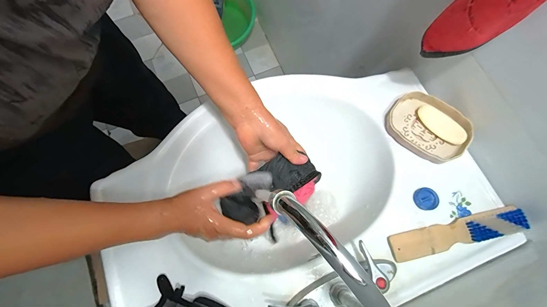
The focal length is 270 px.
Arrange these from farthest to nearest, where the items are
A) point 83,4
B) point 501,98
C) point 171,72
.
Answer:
point 171,72 > point 501,98 > point 83,4

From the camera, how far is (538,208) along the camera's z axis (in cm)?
40.1

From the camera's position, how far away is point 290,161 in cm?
43.9

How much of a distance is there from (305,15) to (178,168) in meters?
0.998

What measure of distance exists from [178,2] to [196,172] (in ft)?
0.916

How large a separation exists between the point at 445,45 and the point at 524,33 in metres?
0.088

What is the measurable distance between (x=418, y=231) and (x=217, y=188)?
31.4 centimetres

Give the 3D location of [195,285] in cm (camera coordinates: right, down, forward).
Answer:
(-11.7, 19.7, 40.9)

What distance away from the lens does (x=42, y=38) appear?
0.712ft

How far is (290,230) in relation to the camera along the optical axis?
21.66 inches

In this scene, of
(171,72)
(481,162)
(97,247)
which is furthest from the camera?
(171,72)

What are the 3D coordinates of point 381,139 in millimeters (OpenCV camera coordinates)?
(198, -26, 502)

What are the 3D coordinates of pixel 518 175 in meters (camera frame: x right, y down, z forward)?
(0.366, 0.032, 0.409)

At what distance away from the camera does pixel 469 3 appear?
29.7 centimetres

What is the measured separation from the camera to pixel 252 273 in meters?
0.418

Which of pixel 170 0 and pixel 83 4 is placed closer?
pixel 83 4

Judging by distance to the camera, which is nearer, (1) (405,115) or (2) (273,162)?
(2) (273,162)

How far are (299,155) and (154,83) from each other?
552 mm

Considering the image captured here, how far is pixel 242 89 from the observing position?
1.248 ft

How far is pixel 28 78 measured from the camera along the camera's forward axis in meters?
0.229

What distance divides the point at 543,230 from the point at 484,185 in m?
0.094

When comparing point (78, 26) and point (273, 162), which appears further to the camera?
point (273, 162)

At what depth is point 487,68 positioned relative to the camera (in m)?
0.397
